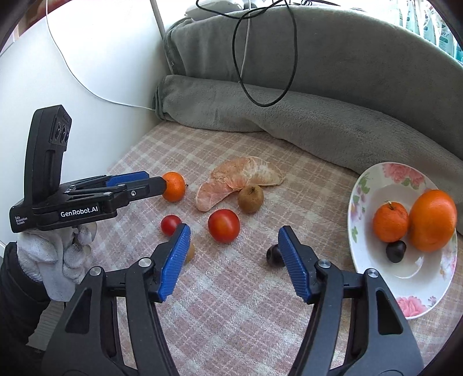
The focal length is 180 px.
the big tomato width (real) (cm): 3.1
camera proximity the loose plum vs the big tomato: loose plum
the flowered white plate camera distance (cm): 15.2
